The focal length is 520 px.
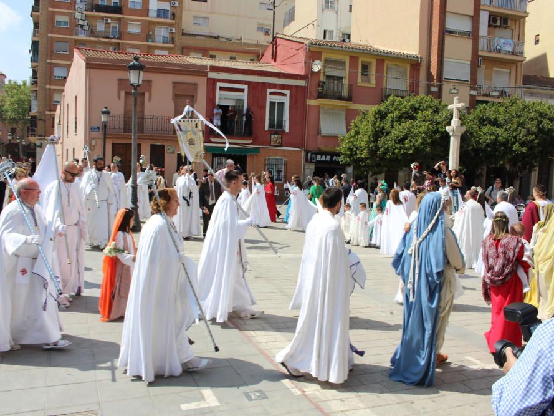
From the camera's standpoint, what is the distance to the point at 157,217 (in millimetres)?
4619

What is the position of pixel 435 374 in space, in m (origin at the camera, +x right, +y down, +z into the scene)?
(1.52, 1.60, 4.99)

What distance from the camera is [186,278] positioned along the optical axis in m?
4.74

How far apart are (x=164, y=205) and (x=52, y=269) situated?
5.21 ft

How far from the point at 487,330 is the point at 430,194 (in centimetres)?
281

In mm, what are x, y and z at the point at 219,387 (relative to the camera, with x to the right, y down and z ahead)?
(-507, 1587, 4587)

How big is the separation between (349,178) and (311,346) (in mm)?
27632

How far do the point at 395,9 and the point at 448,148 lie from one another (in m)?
12.0

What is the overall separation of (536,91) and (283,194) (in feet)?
63.3

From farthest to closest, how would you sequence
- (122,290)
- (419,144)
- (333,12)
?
(333,12) → (419,144) → (122,290)

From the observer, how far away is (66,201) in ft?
25.2

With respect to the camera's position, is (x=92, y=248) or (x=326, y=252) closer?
(x=326, y=252)

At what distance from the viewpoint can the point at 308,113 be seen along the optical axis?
31.3m

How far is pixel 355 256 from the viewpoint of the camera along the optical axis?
15.5 ft

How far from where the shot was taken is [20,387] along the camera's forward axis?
4.45 meters

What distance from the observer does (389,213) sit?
1266 centimetres

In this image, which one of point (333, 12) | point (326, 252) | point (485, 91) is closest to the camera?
point (326, 252)

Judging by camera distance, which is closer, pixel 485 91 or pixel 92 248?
pixel 92 248

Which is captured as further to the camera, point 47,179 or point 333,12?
point 333,12

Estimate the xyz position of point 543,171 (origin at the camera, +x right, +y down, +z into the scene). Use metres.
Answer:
(18.63, -2.58, 36.44)

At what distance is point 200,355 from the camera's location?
5.34m

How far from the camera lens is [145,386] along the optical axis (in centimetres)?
452

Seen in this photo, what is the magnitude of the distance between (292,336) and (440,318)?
1.85 meters
